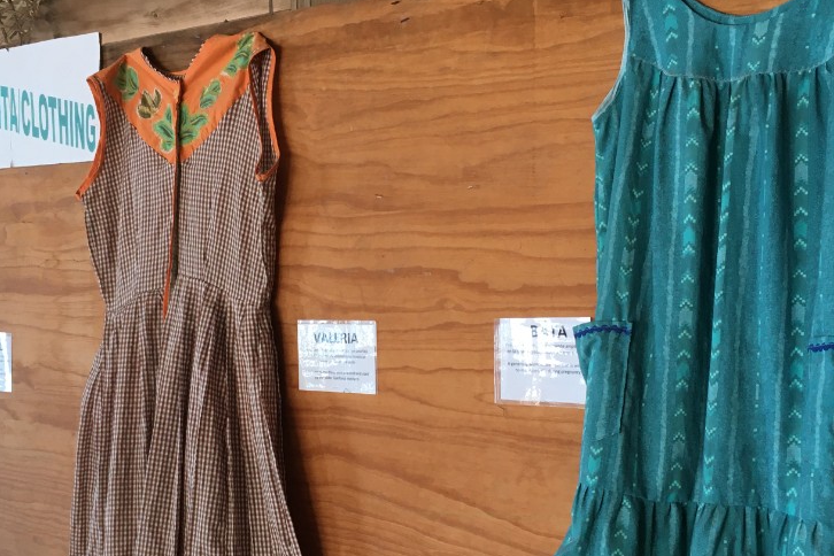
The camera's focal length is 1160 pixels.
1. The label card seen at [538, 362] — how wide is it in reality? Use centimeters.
Maybe 15.4 cm.
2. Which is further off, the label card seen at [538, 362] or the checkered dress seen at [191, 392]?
The farther one is the checkered dress.
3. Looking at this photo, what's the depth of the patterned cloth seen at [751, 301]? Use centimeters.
That's 138.9 cm.
